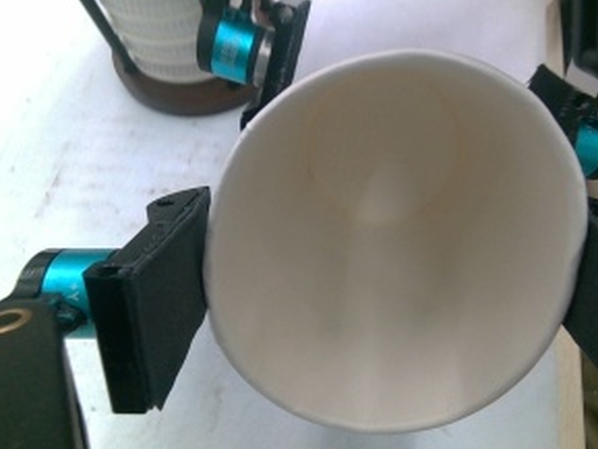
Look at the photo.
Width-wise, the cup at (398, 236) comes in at 2.8 inches.
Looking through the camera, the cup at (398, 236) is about 5.5 inches away.
